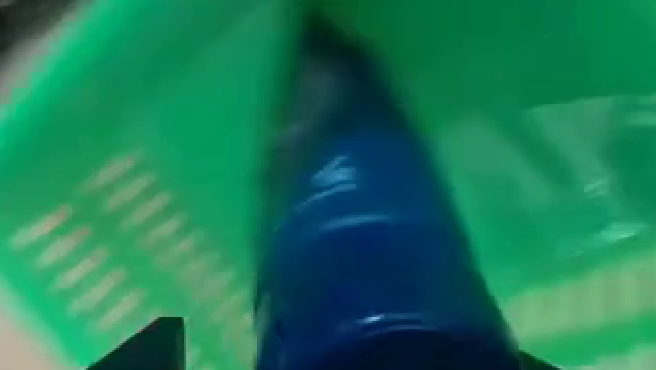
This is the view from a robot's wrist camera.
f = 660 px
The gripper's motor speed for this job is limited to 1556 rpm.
1. Tell me how far into the scene the surface at (201, 279) sits, measured from the camera. (in millimeters)
184
2. How distant is the surface at (201, 279) from the surface at (70, 299) in millimeters?
39
3. Work out how far the green basket located at (97, 223) is from the surface at (131, 125). (in millimeters)
29
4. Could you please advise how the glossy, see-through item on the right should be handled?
Gently, with a light grip.
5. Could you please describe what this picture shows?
A blurry close-up shows a shiny blue object, dark toward its far tip, in front of a green plastic basket with slotted openings, with something clear and glossy at the right.
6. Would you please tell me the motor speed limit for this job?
The motor speed limit is 1556 rpm.
7. Depth-wise, the green basket located at (97, 223) or the surface at (15, 334): which comes first?
green basket located at (97, 223)
